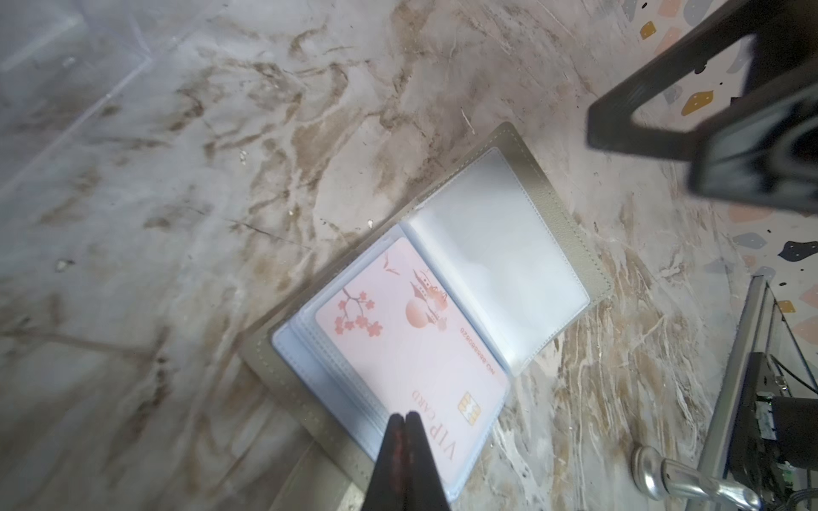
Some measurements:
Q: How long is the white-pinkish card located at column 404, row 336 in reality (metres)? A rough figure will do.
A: 0.09 m
